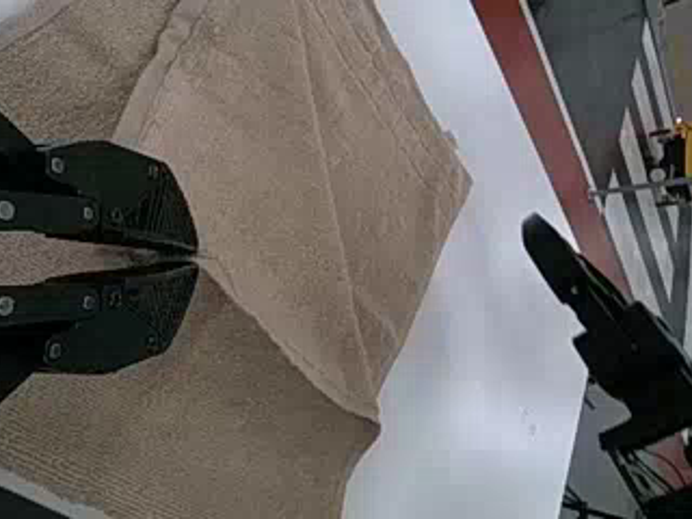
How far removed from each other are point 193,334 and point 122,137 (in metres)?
0.115

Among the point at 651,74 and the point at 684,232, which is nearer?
the point at 651,74

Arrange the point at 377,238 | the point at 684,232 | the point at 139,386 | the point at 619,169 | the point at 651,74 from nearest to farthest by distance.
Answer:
1. the point at 139,386
2. the point at 377,238
3. the point at 619,169
4. the point at 651,74
5. the point at 684,232

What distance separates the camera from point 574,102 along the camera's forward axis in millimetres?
3281

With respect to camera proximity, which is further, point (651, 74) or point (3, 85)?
point (651, 74)

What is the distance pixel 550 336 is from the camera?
652 mm

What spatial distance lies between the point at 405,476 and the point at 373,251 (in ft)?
0.653

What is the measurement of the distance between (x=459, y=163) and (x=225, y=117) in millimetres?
283

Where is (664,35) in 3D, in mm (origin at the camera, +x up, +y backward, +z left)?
(2844, -5794, -4048)

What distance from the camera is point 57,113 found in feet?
0.759

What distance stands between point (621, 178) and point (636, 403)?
4404 millimetres

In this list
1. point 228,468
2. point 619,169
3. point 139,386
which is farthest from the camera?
point 619,169

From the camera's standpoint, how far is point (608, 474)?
3.516 m

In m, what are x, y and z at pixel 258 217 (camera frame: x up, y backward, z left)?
(0.028, -0.309, 0.057)

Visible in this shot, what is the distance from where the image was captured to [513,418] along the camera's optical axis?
0.559m

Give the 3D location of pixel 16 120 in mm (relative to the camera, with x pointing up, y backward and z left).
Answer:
(65, -219, 154)

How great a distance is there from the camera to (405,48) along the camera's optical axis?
44.6 centimetres

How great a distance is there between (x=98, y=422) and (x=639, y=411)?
0.329 metres

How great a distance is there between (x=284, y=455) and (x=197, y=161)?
0.652ft

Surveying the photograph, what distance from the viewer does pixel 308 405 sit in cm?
33.0

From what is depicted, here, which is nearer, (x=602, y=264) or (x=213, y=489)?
(x=213, y=489)

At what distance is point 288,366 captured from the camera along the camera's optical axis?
0.319 metres

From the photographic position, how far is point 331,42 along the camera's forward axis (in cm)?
36.9
